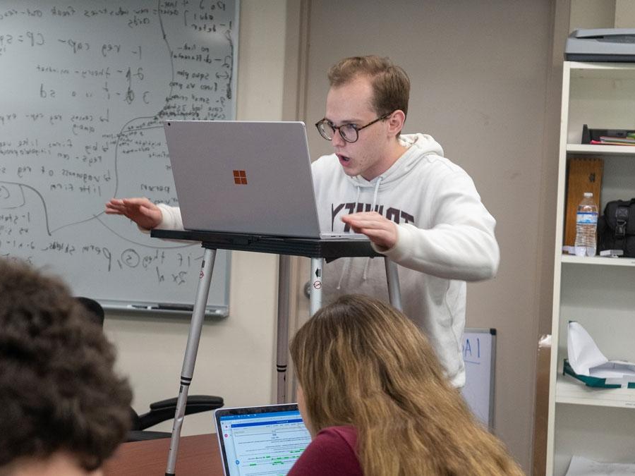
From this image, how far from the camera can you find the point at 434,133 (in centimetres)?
339

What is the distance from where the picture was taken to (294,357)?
1241 millimetres

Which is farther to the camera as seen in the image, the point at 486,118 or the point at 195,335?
the point at 486,118

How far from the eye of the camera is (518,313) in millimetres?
3366

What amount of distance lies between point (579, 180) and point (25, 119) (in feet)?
7.21

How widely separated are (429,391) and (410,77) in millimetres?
2432

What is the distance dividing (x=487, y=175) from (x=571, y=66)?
66cm

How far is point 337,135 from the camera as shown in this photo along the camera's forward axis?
1801 mm

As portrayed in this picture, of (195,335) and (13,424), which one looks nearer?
(13,424)

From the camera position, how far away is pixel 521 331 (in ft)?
11.0

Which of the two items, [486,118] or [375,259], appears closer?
[375,259]

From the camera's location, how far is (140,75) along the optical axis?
3.28m

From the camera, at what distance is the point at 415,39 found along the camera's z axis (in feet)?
11.2

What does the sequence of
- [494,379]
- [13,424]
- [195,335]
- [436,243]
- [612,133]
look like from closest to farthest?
[13,424]
[436,243]
[195,335]
[612,133]
[494,379]

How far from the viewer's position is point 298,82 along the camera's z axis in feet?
11.1

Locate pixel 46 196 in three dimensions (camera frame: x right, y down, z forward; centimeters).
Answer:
(-111, -17, 337)

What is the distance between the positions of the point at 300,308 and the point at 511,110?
1198 millimetres

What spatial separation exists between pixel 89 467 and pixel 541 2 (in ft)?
10.2

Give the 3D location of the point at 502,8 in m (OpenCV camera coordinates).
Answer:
(0.75, -0.93, 3.33)

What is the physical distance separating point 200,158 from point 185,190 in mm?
82

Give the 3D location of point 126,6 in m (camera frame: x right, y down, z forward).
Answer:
(-0.76, -0.92, 3.28)

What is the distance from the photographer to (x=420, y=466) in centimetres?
104

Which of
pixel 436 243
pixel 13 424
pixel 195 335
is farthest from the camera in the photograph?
pixel 195 335
